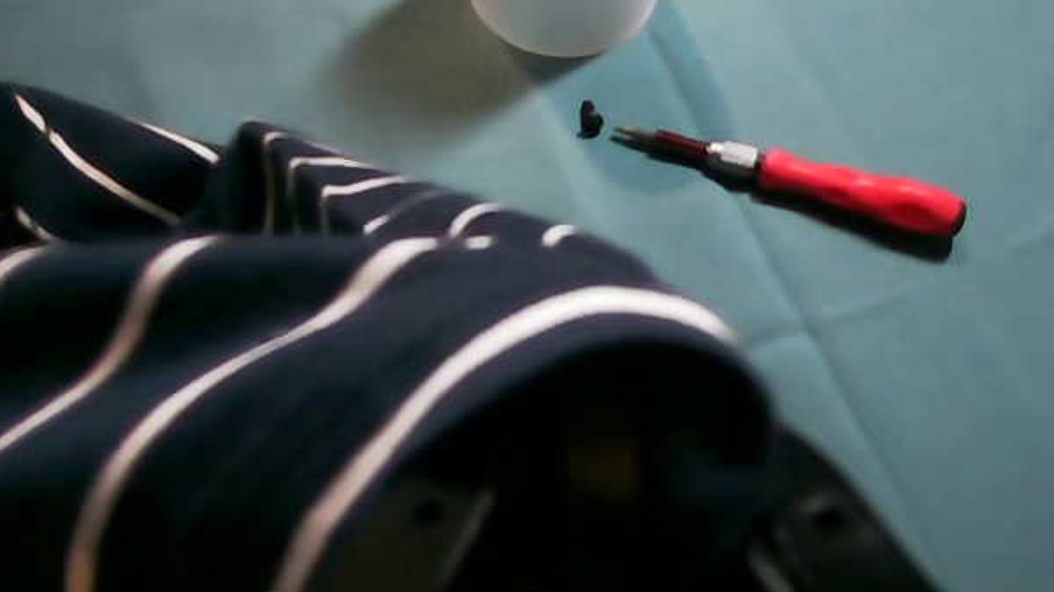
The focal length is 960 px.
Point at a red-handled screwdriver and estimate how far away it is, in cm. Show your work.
Pixel: (902, 202)
Opposite edges: (613, 132), (963, 219)
Apparent size = √((963 − 613)² + (219 − 132)²) = 361 px
Real size ≈ 14.4 cm
Depth = focal length × real size ÷ apparent size = 960 × 14.4 ÷ 361 = 38.3 cm
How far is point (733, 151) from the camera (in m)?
0.39
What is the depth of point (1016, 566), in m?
0.34
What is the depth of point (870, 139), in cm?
40.7
